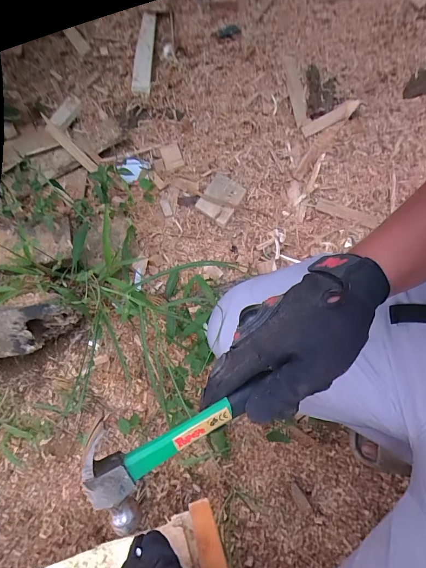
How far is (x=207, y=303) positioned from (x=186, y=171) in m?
0.369

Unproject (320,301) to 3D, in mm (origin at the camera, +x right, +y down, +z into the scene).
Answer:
(80, 13, 248)

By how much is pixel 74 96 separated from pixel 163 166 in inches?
12.47

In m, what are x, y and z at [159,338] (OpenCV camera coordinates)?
(-0.119, 0.121, 0.745)

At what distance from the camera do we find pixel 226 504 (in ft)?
2.058

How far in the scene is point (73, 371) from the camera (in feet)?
2.378

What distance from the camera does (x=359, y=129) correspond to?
83.8 cm

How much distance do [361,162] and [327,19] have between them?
0.450 m

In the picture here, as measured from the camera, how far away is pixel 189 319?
762 mm

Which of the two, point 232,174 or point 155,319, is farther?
point 232,174

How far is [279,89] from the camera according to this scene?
0.898 metres

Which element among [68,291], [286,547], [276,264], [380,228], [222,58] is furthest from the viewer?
[222,58]

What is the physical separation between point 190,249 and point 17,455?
0.566m

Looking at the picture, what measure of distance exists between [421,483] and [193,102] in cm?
94.4

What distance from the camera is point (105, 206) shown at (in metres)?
0.809

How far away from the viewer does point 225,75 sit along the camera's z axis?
3.020 feet

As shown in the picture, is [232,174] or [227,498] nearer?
[227,498]

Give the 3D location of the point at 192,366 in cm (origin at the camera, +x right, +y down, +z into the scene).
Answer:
(-4.3, 17.8, 72.5)

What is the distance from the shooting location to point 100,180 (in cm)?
79.3

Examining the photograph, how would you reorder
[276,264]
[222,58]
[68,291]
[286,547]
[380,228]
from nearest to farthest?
[380,228], [286,547], [68,291], [276,264], [222,58]

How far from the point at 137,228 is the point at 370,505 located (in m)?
0.757

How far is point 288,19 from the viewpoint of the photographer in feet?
3.173

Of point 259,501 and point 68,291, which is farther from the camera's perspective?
point 68,291
